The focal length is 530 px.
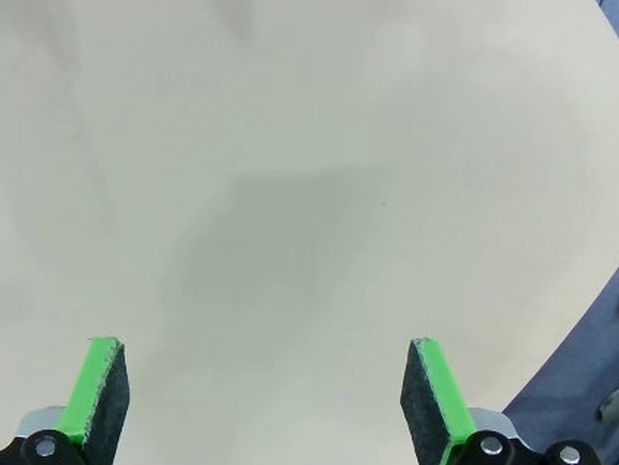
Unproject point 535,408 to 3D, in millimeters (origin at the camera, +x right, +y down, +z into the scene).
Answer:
(758, 581, 1589)

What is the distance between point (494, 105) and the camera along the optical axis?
0.302 metres

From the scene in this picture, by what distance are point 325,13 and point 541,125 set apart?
157 millimetres

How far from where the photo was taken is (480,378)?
13.82 inches

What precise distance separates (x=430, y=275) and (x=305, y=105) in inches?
5.05

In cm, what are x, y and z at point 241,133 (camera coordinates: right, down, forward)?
(-3.4, -5.1, 26.6)

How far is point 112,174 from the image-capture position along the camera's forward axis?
0.253 metres

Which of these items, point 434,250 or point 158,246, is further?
point 434,250

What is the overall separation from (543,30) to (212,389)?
11.87 inches

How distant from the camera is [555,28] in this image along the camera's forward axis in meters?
0.302

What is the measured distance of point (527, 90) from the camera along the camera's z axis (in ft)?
1.004

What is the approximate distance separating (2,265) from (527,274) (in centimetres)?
32.4

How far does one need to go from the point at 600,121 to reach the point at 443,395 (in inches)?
11.89

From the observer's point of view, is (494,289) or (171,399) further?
(494,289)

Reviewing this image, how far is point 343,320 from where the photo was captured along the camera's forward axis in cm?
30.9

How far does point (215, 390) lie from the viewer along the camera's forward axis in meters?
0.297

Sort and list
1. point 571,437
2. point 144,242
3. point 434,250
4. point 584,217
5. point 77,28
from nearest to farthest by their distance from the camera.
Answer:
point 77,28 → point 144,242 → point 434,250 → point 584,217 → point 571,437

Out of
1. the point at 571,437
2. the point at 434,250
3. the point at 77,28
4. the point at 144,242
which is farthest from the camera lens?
the point at 571,437

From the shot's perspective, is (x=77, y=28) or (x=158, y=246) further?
(x=158, y=246)

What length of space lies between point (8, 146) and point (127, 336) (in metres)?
0.120

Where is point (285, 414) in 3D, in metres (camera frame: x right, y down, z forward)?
(-0.014, 0.112, 0.315)

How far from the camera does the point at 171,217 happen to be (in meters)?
0.267

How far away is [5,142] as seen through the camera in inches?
9.18
